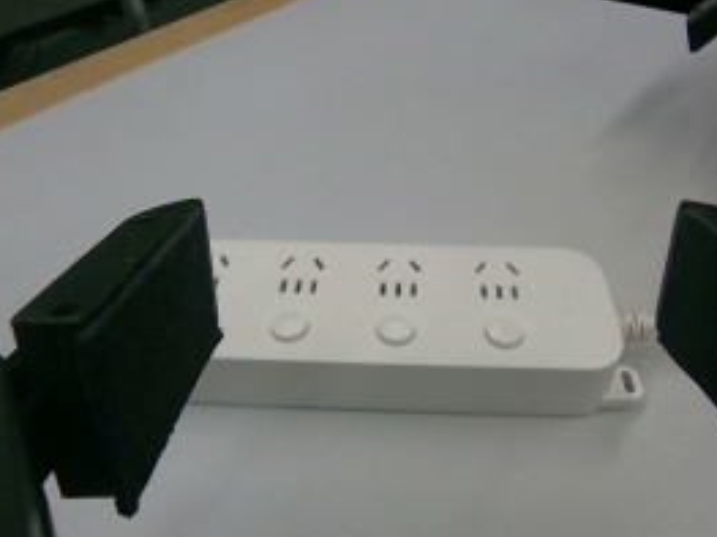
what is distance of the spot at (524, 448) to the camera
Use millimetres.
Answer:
227 mm.
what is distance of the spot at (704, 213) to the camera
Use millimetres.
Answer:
93 mm.
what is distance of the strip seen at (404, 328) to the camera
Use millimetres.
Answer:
232 mm.
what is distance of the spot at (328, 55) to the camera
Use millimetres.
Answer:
490 mm.
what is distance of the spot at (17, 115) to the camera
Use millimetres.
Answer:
462 mm.
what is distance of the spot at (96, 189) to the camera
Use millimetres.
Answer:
366 mm.
